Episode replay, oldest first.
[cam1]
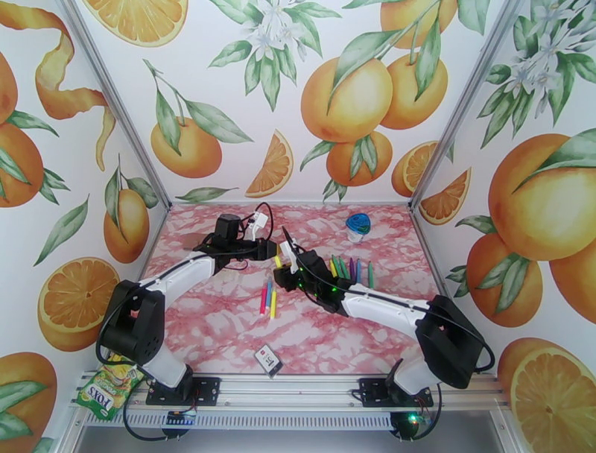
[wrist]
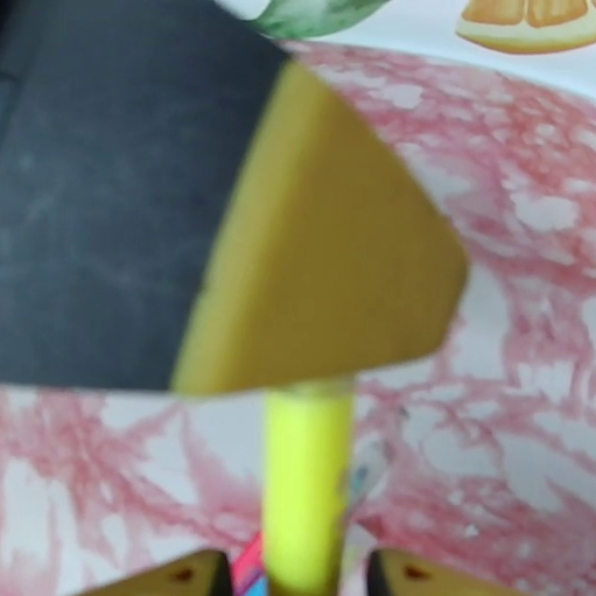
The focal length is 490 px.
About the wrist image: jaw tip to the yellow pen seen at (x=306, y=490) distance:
1.1 inches.
